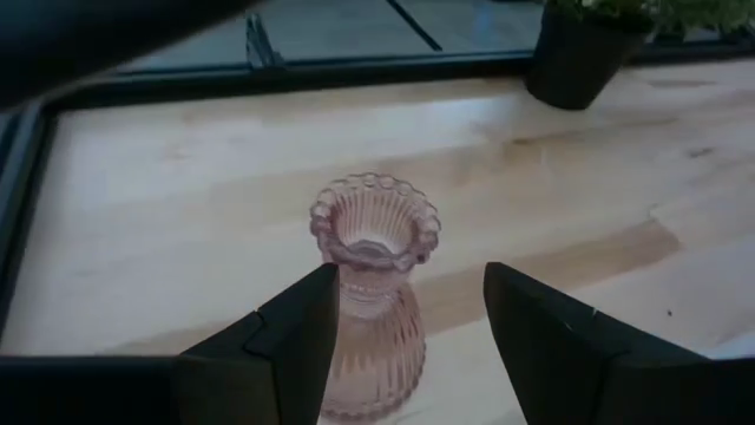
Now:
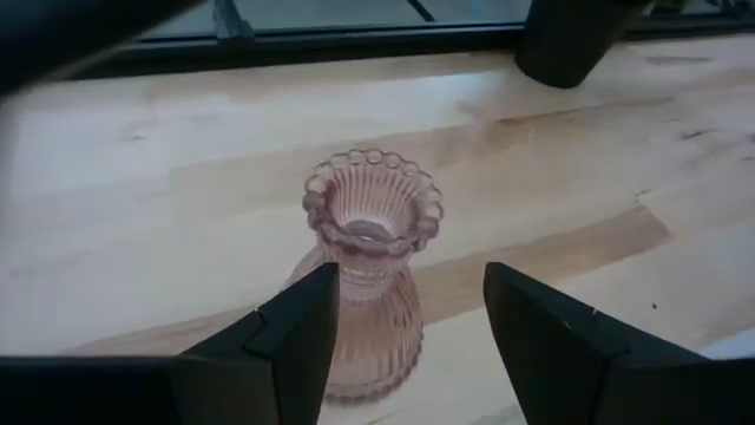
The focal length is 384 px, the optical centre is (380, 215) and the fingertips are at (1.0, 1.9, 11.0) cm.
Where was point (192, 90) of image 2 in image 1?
[228, 114]
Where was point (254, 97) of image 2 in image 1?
[283, 120]
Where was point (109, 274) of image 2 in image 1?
[152, 280]
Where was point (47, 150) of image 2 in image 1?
[99, 167]
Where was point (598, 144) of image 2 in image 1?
[608, 162]
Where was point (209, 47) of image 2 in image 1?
[244, 76]
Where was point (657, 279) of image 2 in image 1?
[671, 287]
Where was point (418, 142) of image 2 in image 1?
[436, 160]
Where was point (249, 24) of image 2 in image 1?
[280, 55]
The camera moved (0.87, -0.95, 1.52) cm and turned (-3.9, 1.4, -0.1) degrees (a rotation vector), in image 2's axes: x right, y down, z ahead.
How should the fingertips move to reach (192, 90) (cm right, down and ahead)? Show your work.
Match in image 1: (228, 114)
Lens distortion: small
With the camera's turn undone = (228, 114) rotated by (3.9, -1.4, 0.1) degrees = (214, 84)
Shift in x = 214 − 192 = 22 px
Pixels from centre = 214 − 380 = -166 px
Depth = (focal length × move right − pixels from centre × move ahead) / shift = (384 × 0.87 − (-166) × 1.52) / 22 = (334.08 − (-252.32)) / 22 = 586.4 / 22 = 26.7 cm
Right of the camera ≈ -13.1 cm
Down from the camera ≈ -8.8 cm
Offset = (right, down, depth) − fingertips = (-13.1, -8.8, 26.7) − (1.0, 1.9, 11.0) = (-14.1, -10.7, 15.7) cm
Between the fingers? no
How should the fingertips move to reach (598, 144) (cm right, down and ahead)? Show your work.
Match in image 1: (608, 162)
Lens distortion: small
With the camera's turn undone = (608, 162) rotated by (3.9, -1.4, 0.1) degrees = (598, 136)
Shift in y = 136 − 144 = -8 px, too small to triangulate
Estimated depth ≈ 30.7 cm
Right of the camera ≈ 17.7 cm
Down from the camera ≈ -5.8 cm
Offset = (right, down, depth) − fingertips = (17.7, -5.8, 30.7) − (1.0, 1.9, 11.0) = (16.7, -7.7, 19.7) cm
Between the fingers? no
